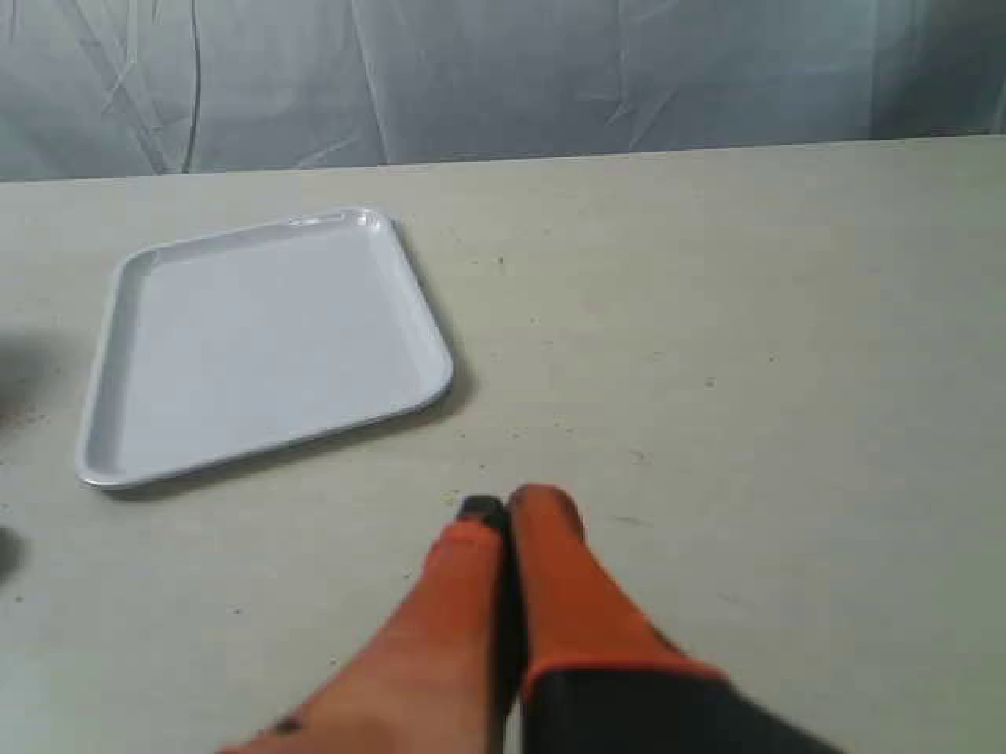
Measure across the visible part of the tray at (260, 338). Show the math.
Real size ≈ 19.6 cm
Edge pixels: (92, 380), (420, 293)
Size in pixels = sqrt((420 - 92)^2 + (380 - 293)^2) = 339 px
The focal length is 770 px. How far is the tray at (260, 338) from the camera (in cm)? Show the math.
Distance from the camera = focal length * real size / size in pixels = 770 * 19.6 / 339 = 44.5 cm
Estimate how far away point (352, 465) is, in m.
0.38
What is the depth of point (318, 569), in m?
0.33
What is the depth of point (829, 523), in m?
0.33
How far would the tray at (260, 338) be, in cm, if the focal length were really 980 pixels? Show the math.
Distance from the camera = focal length * real size / size in pixels = 980 * 19.6 / 339 = 56.7 cm
